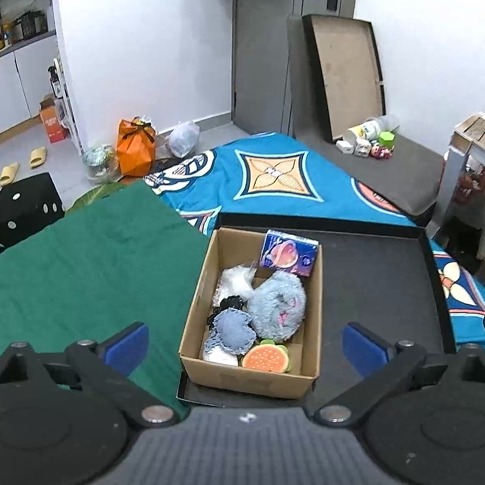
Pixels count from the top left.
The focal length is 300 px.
Input: I need the width of the blue tissue pack. A rough figure will do.
Output: My estimate is 7 centimetres.
Input: From the camera's point of view, is the green cloth or the blue tissue pack farther away?
Output: It's the green cloth.
Input: Please determine how far apart the blue tissue pack at [290, 253] and the green cloth at [122, 260] are. A rough figure will do.
Output: Around 30 centimetres, point to point.
